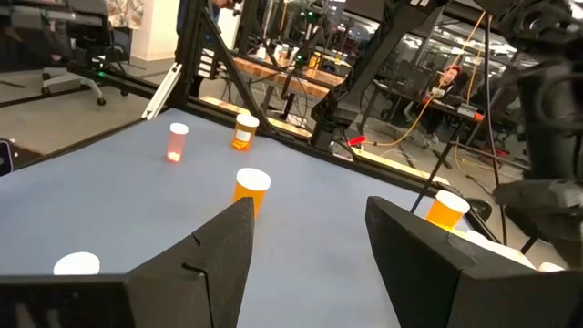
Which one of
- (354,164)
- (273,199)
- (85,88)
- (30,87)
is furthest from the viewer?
(85,88)

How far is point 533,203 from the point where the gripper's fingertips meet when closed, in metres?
0.254

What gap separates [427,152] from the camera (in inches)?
152.03

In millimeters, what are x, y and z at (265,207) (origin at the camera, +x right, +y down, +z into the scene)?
(-38, 70, 455)

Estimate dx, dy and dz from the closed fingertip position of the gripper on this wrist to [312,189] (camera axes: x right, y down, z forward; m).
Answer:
(0.032, 0.033, 0.451)

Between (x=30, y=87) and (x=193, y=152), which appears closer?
(x=193, y=152)

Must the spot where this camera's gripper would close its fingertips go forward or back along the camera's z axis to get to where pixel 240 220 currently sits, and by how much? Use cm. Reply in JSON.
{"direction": "back", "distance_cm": 2.5}

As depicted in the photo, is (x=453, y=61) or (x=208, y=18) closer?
(x=208, y=18)

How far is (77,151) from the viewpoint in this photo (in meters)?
0.428

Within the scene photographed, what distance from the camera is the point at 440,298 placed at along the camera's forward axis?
0.217 ft

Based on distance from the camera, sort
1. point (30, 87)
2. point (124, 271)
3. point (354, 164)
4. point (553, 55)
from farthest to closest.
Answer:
point (30, 87) > point (354, 164) > point (553, 55) > point (124, 271)

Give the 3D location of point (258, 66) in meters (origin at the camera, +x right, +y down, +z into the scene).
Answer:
(-0.177, -0.523, 1.643)

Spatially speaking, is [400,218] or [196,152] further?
[196,152]

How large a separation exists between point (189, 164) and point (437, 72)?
139.08 inches

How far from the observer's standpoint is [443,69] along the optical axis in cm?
360.6

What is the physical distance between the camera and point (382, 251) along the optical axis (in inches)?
3.65

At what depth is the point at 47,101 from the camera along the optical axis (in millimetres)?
2331

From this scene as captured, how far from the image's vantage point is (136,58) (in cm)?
365.3

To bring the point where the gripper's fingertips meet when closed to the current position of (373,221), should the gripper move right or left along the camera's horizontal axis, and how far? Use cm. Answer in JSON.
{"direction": "right", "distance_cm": 1.7}

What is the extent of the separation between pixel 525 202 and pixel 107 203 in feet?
1.442

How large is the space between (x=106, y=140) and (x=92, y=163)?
0.250 ft

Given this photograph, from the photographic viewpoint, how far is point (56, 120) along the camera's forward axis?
210.3 cm

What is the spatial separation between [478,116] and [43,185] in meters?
4.017

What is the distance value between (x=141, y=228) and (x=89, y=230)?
0.164 feet

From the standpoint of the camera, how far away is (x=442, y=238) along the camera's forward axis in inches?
2.90

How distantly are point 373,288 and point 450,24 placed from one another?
408.1cm

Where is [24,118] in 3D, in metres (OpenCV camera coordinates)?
(-1.808, -0.289, 1.999)
